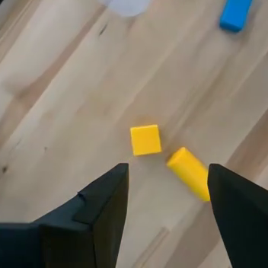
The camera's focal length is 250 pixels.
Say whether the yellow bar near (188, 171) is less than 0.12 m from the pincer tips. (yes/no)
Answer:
No
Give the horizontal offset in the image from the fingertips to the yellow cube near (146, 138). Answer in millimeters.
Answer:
Left by 14 mm
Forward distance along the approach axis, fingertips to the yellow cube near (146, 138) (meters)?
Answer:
0.150 m
